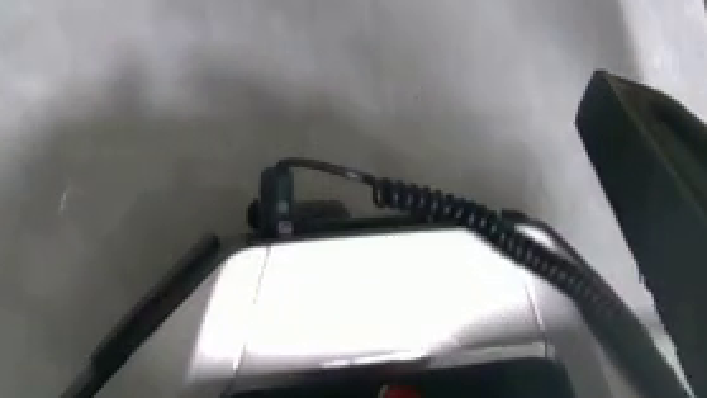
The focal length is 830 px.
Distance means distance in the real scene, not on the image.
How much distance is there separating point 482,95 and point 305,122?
19.1cm

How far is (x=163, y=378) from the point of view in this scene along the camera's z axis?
52.7 cm

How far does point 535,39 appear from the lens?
34.65 inches

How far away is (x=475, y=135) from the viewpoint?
0.867 meters

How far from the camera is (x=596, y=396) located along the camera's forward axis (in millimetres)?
635

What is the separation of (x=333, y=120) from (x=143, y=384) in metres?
0.360

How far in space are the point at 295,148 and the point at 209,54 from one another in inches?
4.81

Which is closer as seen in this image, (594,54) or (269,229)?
(269,229)

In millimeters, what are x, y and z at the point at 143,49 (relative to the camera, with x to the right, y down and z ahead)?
(-193, -137, 727)

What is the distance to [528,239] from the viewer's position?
23.82 inches

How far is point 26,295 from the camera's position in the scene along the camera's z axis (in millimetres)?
722

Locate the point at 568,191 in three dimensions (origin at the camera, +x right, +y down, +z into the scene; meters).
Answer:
(0.220, -0.010, 0.917)

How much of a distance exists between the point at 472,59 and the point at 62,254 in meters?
0.448

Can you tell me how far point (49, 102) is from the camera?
701mm

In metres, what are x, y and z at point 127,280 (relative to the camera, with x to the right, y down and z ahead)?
(-0.211, 0.075, 0.751)

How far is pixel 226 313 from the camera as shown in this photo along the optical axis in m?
0.529

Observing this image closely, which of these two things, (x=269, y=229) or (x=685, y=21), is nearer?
(x=269, y=229)

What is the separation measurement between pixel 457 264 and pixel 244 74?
11.74 inches

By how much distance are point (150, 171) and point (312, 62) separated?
0.187 meters

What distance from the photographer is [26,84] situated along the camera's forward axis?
69.1 cm
